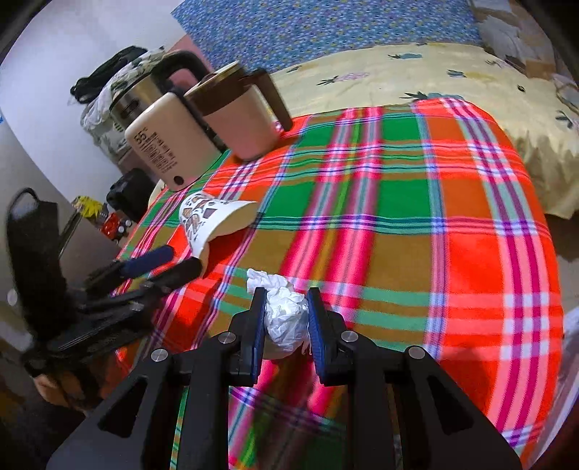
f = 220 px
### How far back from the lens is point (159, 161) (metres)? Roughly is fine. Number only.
0.32

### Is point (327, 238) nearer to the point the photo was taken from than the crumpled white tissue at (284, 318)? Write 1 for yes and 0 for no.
0

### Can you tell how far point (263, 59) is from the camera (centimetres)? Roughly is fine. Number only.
102

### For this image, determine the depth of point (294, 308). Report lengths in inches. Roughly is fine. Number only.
4

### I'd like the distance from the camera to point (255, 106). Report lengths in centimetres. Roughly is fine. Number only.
27

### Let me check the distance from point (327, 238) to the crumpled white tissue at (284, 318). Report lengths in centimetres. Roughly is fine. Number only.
8

